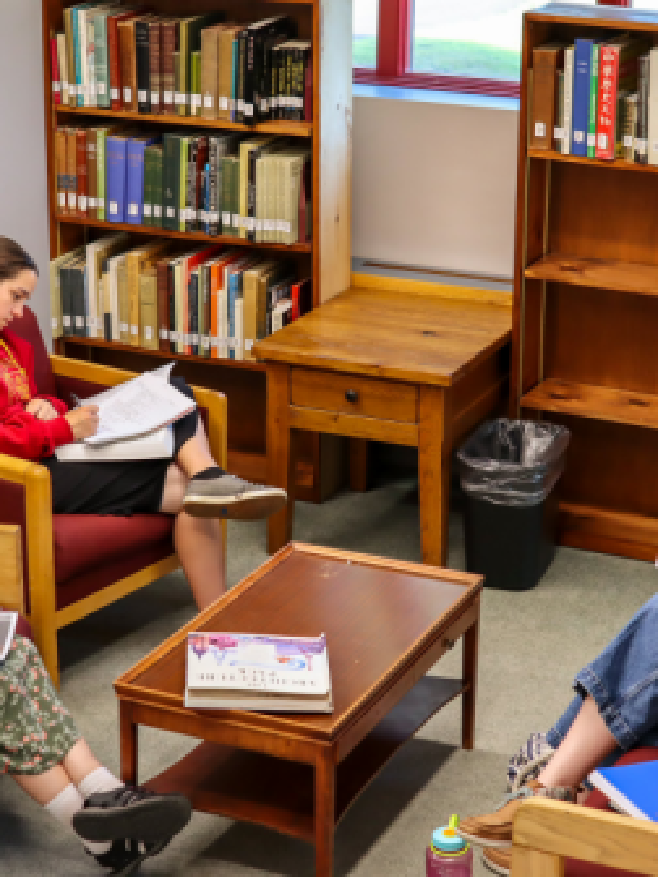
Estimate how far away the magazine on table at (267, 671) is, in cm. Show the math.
Opposite edges: (185, 672), (330, 676)
Actual span ~ 29.1 cm
Span in pixels = sqrt((330 - 185)**2 + (676 - 672)**2) = 145 px
Focal length ~ 1610 px
Distance from the camera = focal length * actual span / span in pixels = 1610 * 29.1 / 145 = 323.1 cm
